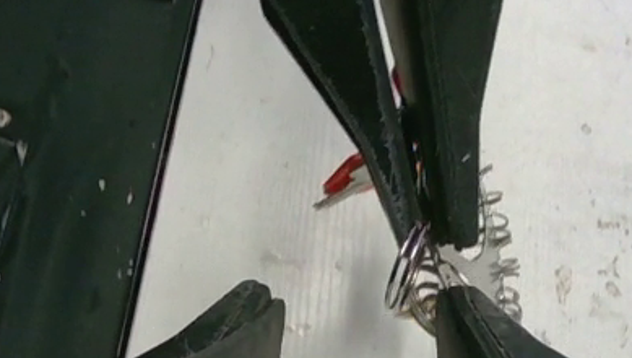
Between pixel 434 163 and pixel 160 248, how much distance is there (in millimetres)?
227

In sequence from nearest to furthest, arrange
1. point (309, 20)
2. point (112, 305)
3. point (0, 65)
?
1. point (309, 20)
2. point (112, 305)
3. point (0, 65)

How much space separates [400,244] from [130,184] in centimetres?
22.4

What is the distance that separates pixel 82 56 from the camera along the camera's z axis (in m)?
0.374

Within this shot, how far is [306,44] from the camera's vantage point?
0.431 ft

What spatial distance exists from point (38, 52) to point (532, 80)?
27.9 centimetres

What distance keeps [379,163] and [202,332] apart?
0.187 feet

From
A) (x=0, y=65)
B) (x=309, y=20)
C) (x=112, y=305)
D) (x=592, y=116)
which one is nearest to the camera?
(x=309, y=20)

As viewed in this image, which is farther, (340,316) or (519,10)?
(519,10)

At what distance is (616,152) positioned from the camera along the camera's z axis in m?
0.426

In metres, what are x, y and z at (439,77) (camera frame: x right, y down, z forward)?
(0.024, -0.020, 0.138)

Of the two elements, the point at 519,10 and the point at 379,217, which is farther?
the point at 519,10

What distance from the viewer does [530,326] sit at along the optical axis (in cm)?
37.6

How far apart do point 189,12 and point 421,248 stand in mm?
272

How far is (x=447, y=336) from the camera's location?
13.4 centimetres

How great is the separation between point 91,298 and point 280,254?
0.302 ft

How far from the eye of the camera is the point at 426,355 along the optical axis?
36.0 cm

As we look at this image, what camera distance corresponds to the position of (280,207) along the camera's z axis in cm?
37.0

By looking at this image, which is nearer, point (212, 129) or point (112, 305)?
point (112, 305)

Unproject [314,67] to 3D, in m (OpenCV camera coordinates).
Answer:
(0.000, -0.021, 0.137)

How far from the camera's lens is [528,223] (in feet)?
1.302

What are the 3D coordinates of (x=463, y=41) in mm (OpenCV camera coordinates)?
(28, -26, 133)

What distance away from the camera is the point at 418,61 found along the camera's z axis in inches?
5.47
